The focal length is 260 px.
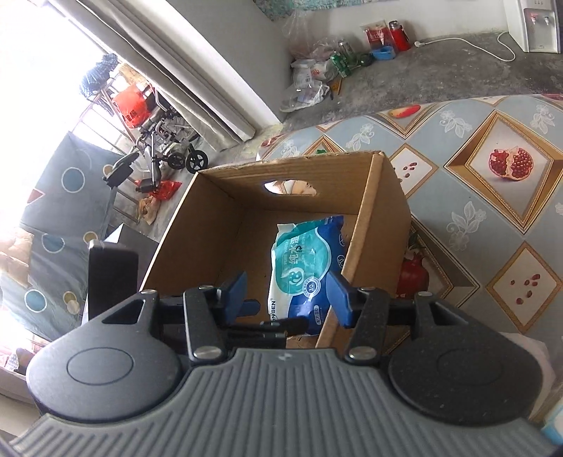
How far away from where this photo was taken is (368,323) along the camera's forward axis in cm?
7.1

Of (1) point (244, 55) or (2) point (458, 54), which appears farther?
(1) point (244, 55)

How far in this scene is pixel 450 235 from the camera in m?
0.257

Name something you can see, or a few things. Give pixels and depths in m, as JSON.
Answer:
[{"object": "bed cover", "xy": [493, 169], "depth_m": 0.252}, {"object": "box", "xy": [369, 225], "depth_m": 0.194}]

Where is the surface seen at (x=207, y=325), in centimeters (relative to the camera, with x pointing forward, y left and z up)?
(7.0, 2.3, -3.2)

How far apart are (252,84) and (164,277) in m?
1.288

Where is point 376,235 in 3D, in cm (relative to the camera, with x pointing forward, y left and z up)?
(20.4, -7.3, -1.6)

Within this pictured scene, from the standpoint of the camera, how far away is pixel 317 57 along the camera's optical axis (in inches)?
55.92

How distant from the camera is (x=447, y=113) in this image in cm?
32.9

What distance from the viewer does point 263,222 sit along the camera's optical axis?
42.4cm

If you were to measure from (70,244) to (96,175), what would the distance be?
0.644 metres

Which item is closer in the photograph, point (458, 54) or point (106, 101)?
point (458, 54)

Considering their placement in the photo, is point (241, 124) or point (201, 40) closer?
point (201, 40)

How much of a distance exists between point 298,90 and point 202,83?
57.9 cm

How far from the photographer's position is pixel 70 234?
1663 mm

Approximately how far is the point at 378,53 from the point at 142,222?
2.209 m

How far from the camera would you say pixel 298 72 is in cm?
149.2

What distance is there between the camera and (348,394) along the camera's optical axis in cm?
4.3
